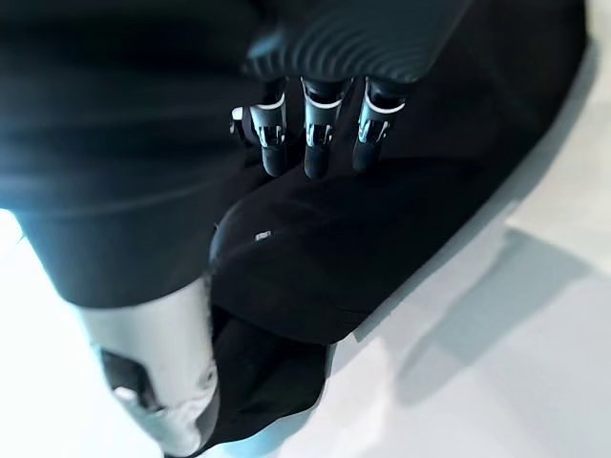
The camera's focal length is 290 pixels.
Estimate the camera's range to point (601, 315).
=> 11.7 centimeters.
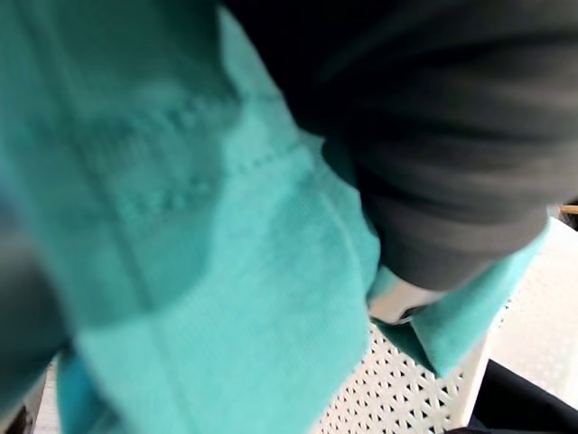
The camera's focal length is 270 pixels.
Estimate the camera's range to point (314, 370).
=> 7.4 centimeters.
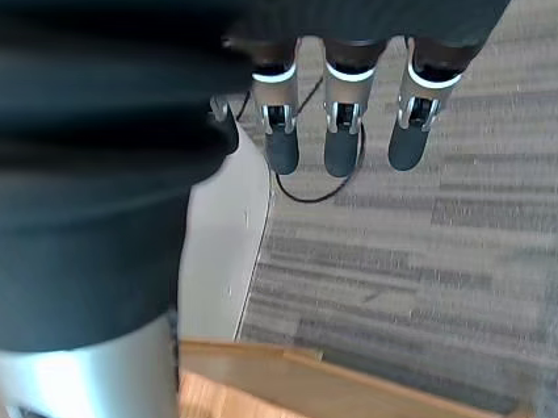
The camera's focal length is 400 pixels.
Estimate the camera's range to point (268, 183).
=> 100.0 centimeters.
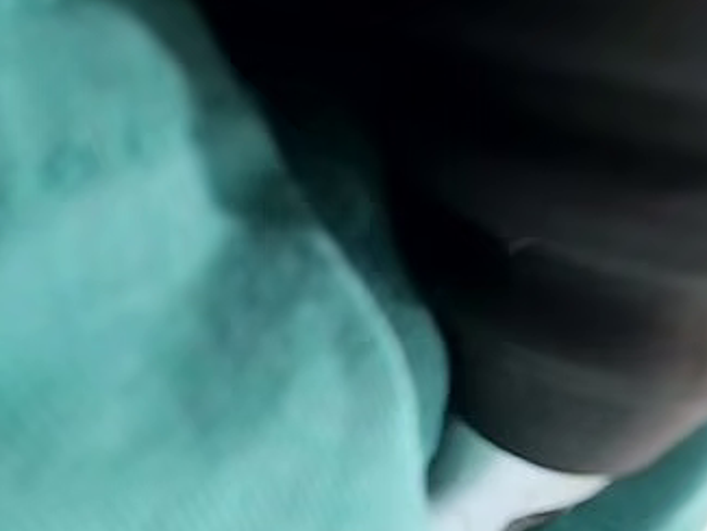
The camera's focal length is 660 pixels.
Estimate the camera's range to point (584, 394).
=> 8.5 centimeters.
